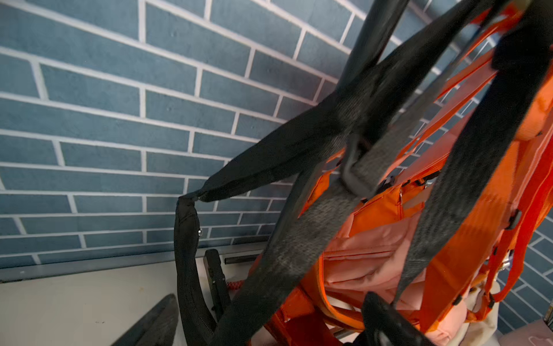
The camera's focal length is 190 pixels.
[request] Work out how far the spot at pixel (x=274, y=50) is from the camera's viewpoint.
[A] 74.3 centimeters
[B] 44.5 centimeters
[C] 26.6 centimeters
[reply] C
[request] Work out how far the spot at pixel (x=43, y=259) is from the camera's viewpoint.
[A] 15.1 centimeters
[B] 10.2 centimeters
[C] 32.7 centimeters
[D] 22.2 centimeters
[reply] C
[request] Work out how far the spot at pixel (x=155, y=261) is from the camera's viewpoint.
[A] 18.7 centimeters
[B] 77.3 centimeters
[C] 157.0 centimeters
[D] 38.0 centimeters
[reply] D
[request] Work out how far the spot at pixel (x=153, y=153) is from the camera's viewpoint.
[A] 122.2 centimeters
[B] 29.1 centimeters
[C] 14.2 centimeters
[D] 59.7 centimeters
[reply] B
